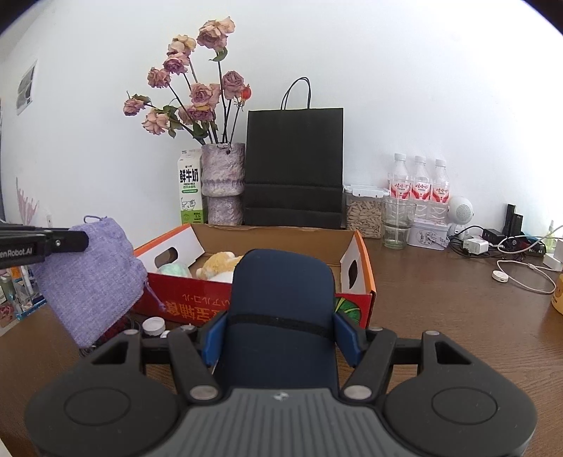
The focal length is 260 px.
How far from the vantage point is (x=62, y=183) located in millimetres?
1001

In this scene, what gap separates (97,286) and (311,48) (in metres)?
0.791

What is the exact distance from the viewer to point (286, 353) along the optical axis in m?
0.115

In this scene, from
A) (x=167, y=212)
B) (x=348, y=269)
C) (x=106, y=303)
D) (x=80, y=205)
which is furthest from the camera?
(x=80, y=205)

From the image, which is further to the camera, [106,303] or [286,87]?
[286,87]

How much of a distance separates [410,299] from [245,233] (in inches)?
12.50

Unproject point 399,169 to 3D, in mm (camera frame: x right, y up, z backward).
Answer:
(318, 228, -633)

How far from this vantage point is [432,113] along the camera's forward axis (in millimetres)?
581

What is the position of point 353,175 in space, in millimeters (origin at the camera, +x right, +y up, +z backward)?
(203, 224, -707)

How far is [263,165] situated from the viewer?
2.129 feet

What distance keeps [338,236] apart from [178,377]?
16.72 inches

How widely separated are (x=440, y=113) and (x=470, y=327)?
2.030ft

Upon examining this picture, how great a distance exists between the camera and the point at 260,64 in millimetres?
642

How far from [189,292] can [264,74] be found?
693 millimetres

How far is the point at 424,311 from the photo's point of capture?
1.096 ft

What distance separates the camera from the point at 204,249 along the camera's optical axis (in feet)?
1.721

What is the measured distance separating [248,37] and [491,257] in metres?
0.957

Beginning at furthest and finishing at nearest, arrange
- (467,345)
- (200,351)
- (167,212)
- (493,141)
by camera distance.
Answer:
(167,212) → (493,141) → (467,345) → (200,351)

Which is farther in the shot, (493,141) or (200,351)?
(493,141)

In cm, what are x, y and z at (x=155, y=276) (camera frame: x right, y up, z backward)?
(-15.1, -2.7, -28.5)

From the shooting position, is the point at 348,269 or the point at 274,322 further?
the point at 348,269

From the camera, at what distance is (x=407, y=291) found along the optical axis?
1.295ft

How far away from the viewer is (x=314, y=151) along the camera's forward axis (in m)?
0.605
